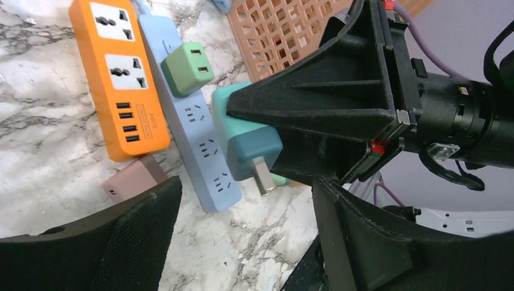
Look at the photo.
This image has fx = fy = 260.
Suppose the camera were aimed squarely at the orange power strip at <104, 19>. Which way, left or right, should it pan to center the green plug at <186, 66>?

right

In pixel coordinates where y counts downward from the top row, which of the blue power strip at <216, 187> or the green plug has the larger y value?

the blue power strip

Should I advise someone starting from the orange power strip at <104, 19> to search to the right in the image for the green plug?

yes

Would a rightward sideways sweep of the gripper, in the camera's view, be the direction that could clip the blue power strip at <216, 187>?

no

